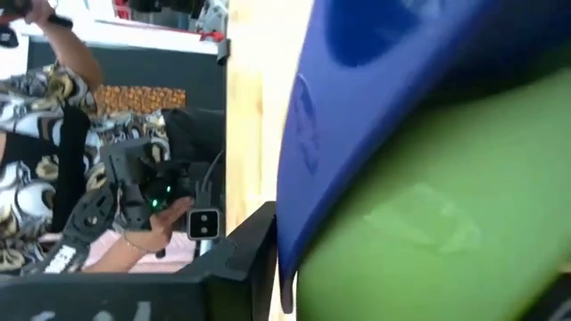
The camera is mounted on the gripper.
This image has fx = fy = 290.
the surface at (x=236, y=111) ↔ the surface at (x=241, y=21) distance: 115 mm
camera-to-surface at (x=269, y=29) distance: 281 mm
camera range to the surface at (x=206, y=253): 66 mm
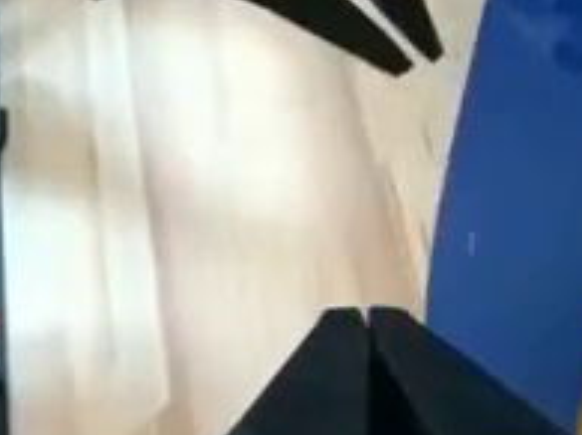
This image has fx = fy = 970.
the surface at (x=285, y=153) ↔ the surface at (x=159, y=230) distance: 94 mm
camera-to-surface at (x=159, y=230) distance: 381 mm
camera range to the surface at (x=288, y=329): 293 mm
